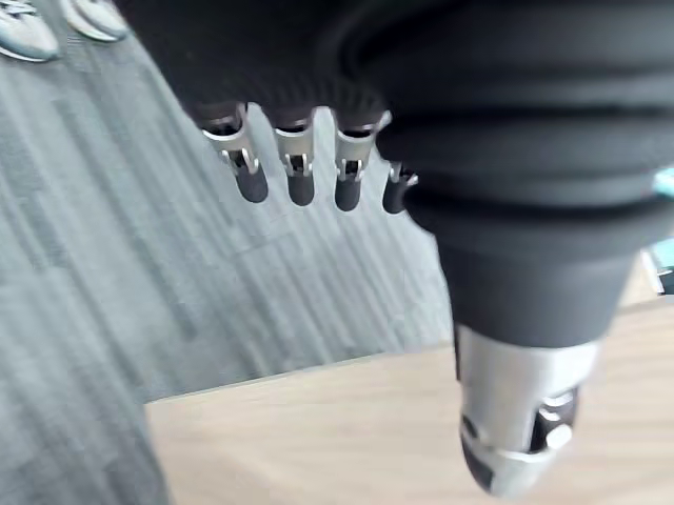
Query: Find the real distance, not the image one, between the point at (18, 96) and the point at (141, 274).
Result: 35.7 cm.
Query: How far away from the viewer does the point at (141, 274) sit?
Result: 58.0 cm.
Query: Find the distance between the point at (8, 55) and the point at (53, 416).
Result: 60.3 cm.
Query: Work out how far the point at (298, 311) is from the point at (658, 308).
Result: 75.4 cm.
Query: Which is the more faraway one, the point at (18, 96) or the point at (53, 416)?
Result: The point at (18, 96).
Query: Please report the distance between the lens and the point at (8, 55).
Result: 53.0 cm.
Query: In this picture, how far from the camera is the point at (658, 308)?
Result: 10.7 cm.
